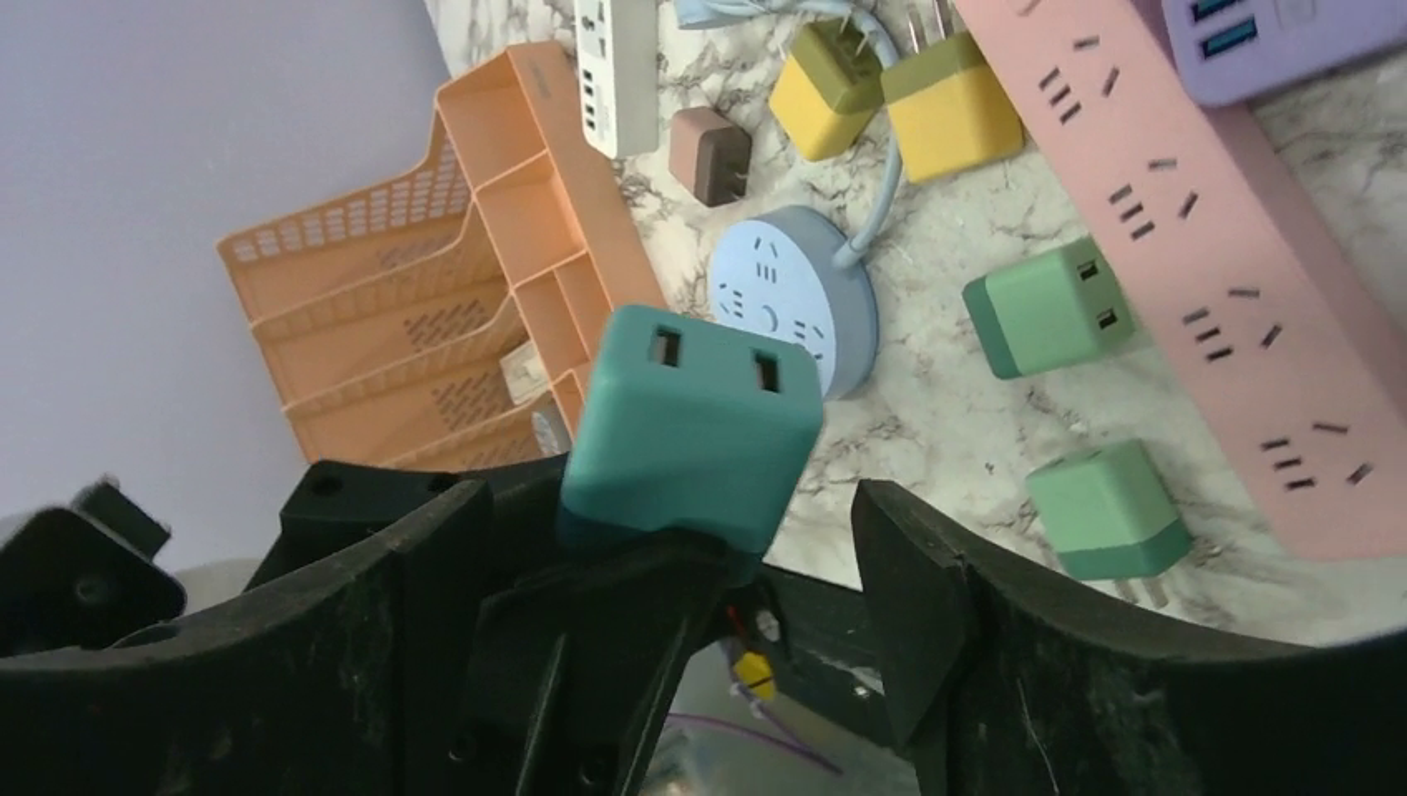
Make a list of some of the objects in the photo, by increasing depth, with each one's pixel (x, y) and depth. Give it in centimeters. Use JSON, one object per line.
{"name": "pink power strip", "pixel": [1298, 373], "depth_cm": 19.1}
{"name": "green power adapter", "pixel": [1061, 307], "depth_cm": 24.5}
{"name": "yellow power adapter", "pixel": [948, 110], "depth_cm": 25.3}
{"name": "green power adapter", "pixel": [1105, 513], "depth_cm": 25.7}
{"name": "yellow power adapter", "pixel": [827, 90], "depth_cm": 29.8}
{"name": "round blue power strip", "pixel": [774, 274], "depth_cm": 37.0}
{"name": "brown power adapter", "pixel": [710, 156], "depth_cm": 38.6}
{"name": "white power strip", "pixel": [616, 40], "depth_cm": 42.2}
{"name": "orange plastic basket", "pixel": [382, 317], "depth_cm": 75.0}

